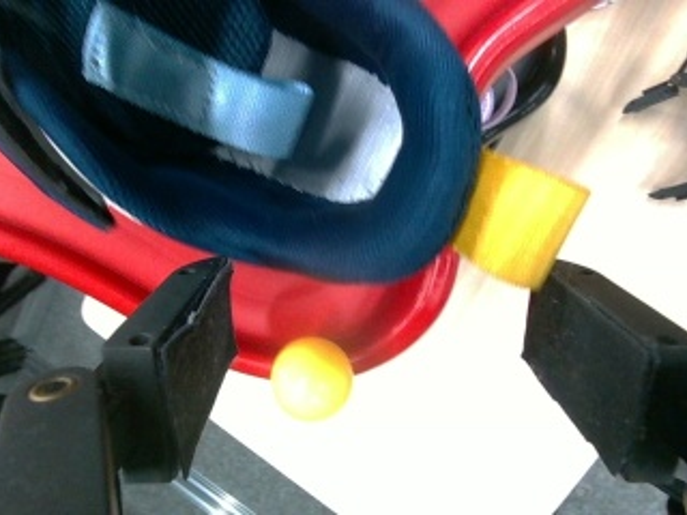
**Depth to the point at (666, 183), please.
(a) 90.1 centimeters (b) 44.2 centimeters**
(b)

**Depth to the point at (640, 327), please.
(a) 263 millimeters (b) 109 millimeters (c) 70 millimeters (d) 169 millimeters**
(c)

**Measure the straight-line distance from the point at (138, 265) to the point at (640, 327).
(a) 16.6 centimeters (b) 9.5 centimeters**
(a)

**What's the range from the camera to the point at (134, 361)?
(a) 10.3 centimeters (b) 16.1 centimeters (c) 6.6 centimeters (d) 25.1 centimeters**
(c)

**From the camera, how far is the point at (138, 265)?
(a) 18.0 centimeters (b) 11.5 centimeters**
(a)

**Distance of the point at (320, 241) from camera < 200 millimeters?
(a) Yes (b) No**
(a)

